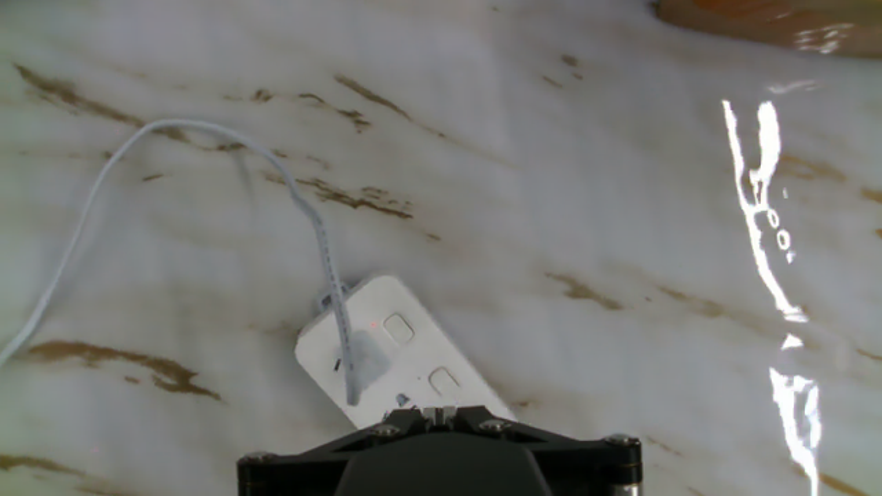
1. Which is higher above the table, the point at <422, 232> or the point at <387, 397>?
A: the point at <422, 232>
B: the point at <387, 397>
B
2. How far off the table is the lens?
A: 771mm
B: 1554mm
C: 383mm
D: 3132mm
C
